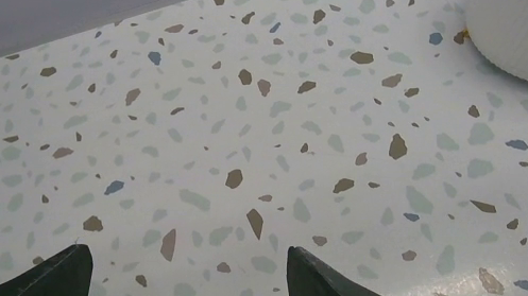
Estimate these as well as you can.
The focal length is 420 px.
> By how much, and which way, is the white bowl at <505, 10> off to the side of the gripper? [cm] Round it. Answer in JSON. Count right as positive.
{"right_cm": 23}
> Distance the end effector must still advance to draw level with the white bowl at <505, 10>? [cm] Round it. Answer in JSON.
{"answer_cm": 23}
